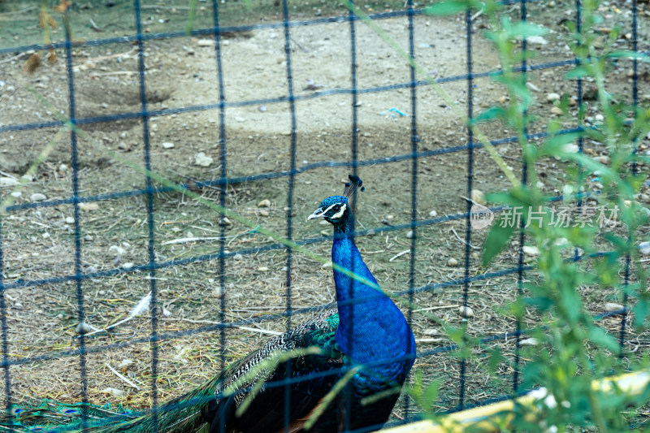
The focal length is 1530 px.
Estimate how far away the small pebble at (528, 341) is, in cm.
695.7
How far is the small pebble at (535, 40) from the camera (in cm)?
1293.0
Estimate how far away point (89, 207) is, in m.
9.492
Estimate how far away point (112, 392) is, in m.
6.613
